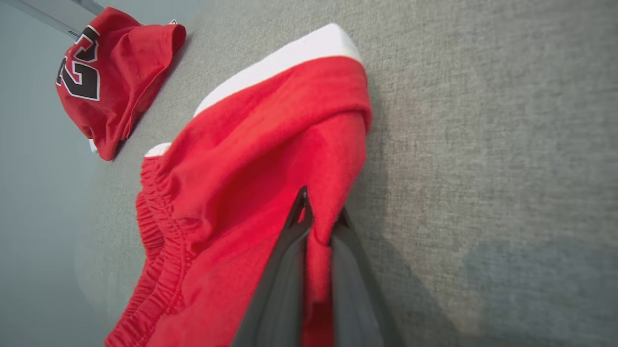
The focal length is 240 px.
Measure the straight-line distance from the spot at pixel 531,108 to the spot at pixel 294,18.
1: 0.502m 2: 0.919m 3: 0.275m 4: 0.150m
Answer:
4
Is distance camera to the spot at pixel 531,108 smaller than 0.19m?
1: No 2: Yes
Answer:
2
Find the depth of the spot at pixel 294,18.
1: 0.167m 2: 0.272m 3: 0.102m 4: 0.063m
Answer:
1
